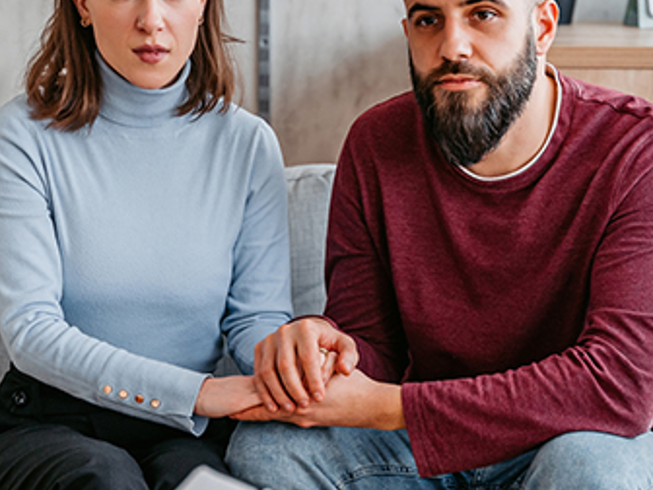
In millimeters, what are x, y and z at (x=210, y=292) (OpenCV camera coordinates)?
(-167, 69, 1840)

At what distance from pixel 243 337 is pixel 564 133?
0.53 meters

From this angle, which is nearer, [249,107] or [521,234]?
[521,234]

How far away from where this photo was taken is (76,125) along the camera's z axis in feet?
5.94

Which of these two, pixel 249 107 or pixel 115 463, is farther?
pixel 249 107

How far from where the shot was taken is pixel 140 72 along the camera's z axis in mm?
1815

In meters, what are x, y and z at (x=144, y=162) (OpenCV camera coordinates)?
(-0.26, -0.12, 1.84)

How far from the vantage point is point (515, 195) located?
5.91 ft

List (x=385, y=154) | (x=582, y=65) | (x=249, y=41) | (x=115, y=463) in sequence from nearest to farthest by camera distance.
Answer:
(x=115, y=463) < (x=385, y=154) < (x=582, y=65) < (x=249, y=41)

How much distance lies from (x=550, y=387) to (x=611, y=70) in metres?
1.37

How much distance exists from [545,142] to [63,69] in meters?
0.70

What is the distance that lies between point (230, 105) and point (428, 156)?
309mm

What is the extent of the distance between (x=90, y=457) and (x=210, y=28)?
688 mm

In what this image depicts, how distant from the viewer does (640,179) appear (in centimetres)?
174

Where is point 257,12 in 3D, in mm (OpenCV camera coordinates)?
(-206, -690, 3809)

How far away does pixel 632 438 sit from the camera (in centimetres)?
168

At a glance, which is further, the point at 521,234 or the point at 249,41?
the point at 249,41

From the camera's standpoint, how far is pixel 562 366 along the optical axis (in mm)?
1648

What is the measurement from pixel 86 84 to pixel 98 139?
84 mm

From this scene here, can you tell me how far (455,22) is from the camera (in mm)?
1809

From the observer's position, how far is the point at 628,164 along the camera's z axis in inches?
69.1

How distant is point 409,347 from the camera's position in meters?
1.90

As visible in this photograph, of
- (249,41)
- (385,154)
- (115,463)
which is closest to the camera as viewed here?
(115,463)
